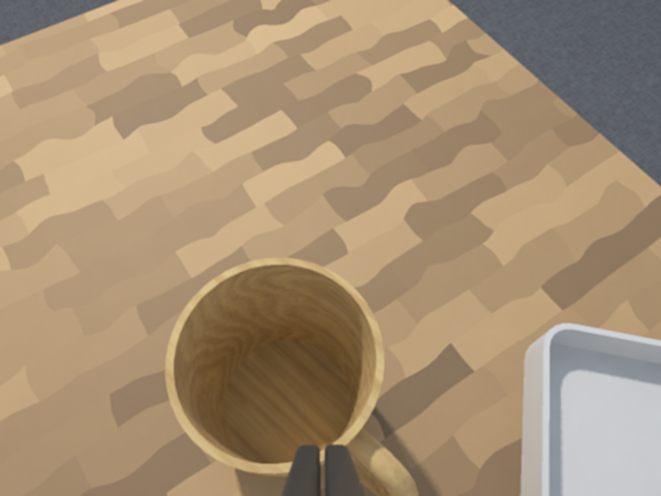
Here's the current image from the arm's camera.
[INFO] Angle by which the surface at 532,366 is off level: 90°
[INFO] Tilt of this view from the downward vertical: 27°
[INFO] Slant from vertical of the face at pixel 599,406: 90°
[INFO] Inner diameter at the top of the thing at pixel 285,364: 0.07 meters
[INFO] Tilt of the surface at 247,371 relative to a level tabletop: 0°
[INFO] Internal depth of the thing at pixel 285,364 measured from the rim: 0.08 meters
